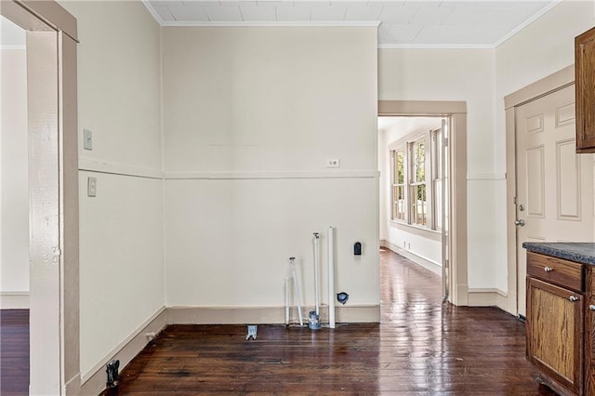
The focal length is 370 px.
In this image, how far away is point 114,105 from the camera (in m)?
2.52

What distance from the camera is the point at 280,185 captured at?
3.45 meters

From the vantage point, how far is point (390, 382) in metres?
2.36

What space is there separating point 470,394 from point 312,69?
280 cm

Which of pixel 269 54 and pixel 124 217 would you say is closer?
pixel 124 217

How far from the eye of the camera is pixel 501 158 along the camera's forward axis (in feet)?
12.5

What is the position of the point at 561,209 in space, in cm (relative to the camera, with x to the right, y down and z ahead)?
(214, 9, 302)

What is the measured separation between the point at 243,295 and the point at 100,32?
7.76ft

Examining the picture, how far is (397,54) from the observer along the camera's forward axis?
388 centimetres

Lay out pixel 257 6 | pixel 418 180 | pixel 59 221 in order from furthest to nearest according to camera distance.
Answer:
1. pixel 418 180
2. pixel 257 6
3. pixel 59 221

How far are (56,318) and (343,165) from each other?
2445mm

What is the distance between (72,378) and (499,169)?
13.1ft

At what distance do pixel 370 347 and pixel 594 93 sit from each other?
226 cm

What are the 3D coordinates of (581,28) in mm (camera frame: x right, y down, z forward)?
(2118, -1265, 2777)

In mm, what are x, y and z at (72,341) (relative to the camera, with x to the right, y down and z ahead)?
(-1194, 764, 1980)

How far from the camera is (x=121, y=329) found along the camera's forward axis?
2.57 metres

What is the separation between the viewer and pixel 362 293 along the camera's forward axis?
347 centimetres

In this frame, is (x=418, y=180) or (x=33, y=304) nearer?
(x=33, y=304)

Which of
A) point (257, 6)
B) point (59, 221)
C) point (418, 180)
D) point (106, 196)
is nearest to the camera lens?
point (59, 221)

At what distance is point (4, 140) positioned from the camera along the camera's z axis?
3.93 m

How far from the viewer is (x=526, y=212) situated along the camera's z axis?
348cm

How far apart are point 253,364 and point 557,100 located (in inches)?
124
